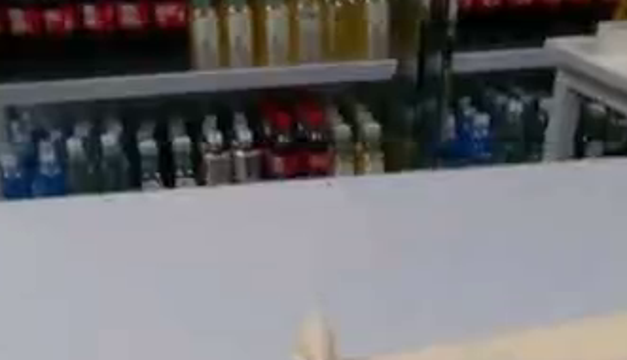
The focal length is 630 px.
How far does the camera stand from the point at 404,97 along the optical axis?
4.533 feet

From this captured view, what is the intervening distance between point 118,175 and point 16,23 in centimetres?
35.6

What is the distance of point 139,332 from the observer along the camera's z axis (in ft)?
1.32

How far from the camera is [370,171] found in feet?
4.80

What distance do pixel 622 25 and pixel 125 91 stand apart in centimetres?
94.9

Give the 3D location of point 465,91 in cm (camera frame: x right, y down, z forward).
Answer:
(38.1, -22.0, 163.0)

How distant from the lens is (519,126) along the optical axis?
1.50 m

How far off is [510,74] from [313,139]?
1.864 ft

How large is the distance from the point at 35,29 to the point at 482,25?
942mm

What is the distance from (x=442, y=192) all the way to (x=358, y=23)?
32.29 inches

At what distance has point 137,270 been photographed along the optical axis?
0.48m

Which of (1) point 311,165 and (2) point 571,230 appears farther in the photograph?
(1) point 311,165

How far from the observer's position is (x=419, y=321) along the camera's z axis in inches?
16.56

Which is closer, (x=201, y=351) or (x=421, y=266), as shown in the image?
(x=201, y=351)

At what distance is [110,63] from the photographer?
50.61 inches

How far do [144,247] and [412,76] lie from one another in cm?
93.4

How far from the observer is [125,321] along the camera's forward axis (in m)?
0.42

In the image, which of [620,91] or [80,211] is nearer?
[80,211]

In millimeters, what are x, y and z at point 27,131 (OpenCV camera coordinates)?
(-666, -112, 1433)

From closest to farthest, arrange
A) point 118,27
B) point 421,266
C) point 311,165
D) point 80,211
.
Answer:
point 421,266, point 80,211, point 118,27, point 311,165

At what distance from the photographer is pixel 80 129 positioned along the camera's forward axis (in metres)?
1.36

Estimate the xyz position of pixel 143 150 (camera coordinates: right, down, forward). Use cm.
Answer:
(-37.0, -6.2, 134.4)

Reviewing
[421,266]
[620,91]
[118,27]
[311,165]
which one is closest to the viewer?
[421,266]
